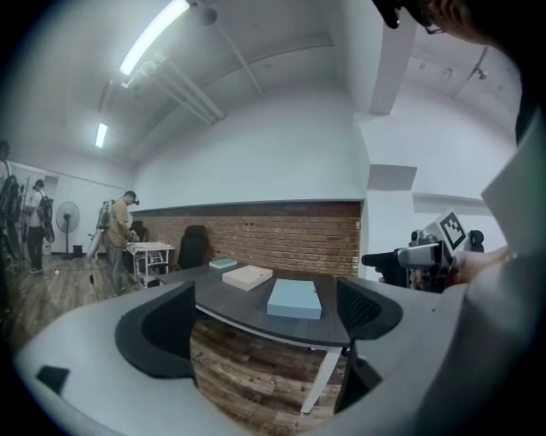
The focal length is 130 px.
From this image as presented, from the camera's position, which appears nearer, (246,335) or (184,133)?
(246,335)

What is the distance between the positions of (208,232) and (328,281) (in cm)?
147.9

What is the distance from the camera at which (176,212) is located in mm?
1936

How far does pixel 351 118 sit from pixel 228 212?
171.9 cm

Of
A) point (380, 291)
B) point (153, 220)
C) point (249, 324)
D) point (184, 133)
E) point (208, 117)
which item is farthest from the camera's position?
point (153, 220)

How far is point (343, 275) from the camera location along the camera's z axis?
1.010 metres

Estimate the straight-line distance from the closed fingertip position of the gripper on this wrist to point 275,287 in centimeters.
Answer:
67.3

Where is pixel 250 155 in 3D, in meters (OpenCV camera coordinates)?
(-0.214, -0.705, 1.333)

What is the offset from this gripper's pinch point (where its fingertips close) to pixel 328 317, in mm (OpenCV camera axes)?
(256, 394, 361)

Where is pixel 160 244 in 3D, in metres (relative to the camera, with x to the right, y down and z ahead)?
(-1.933, 0.464, 1.866)

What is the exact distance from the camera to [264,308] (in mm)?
558

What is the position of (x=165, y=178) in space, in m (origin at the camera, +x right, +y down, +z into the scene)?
(-1.996, -0.775, 2.003)

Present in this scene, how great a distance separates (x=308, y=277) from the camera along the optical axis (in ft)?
3.287

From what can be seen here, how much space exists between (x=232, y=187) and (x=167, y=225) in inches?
65.52

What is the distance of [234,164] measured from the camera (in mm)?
1399

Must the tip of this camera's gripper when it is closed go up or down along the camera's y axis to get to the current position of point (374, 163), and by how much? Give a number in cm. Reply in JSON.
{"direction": "up", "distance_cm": 43.5}

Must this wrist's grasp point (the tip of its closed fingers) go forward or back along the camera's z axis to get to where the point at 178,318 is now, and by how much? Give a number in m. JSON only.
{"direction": "back", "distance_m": 0.042}

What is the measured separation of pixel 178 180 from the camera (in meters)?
1.796

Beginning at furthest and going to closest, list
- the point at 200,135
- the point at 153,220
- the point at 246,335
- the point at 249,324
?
the point at 153,220
the point at 200,135
the point at 246,335
the point at 249,324

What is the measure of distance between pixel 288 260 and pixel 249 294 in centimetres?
59.1

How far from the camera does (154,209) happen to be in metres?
2.193

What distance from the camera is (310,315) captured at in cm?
47.2

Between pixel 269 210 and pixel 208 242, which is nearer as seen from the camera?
pixel 269 210

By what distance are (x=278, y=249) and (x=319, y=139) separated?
1155 mm

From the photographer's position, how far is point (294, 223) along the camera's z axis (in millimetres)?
1225

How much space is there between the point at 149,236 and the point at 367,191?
381.5 centimetres
